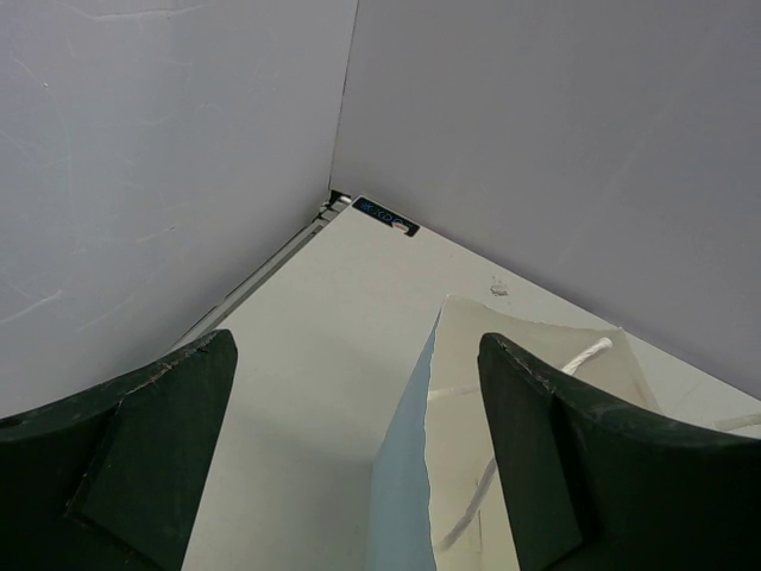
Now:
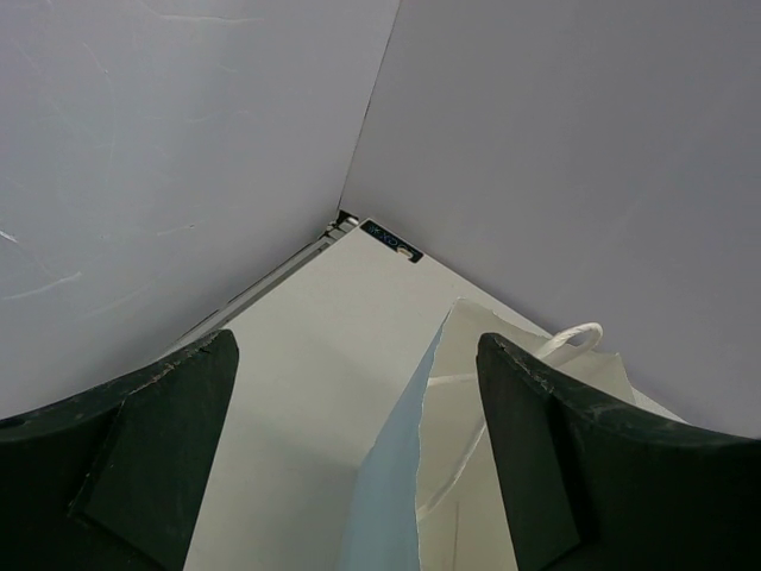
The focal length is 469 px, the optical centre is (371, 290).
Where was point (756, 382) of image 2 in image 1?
out of view
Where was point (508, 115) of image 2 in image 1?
[490, 74]
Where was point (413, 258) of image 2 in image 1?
[409, 232]
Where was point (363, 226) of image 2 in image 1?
[355, 204]
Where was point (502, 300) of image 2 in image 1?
[504, 265]
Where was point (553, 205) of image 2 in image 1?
[547, 163]
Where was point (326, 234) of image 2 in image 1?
[319, 216]
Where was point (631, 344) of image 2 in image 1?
[641, 298]
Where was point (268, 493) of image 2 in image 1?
[277, 485]
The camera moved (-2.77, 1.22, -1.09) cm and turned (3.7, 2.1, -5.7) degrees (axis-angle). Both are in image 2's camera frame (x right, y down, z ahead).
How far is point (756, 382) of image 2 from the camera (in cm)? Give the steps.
In image 1: out of view, so can't triangulate
Depth ≈ 61.7 cm
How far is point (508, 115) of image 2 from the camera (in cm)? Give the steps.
In image 1: (490, 74)
Lens distortion: small
With the camera's turn undone = (490, 74) rotated by (-3.7, -2.1, 5.7) degrees = (488, 123)
Parallax in x = 488 - 508 = -20 px
Pixels from centre = 488 - 371 = 117 px
Depth = (focal length · move right - pixels from centre · move ahead) / parallax = (469 · (-2.77) - 117 · (-1.09)) / (-20) = (-1299.13 - (-127.53)) / (-20) = -1171.6 / (-20) = 58.6 cm
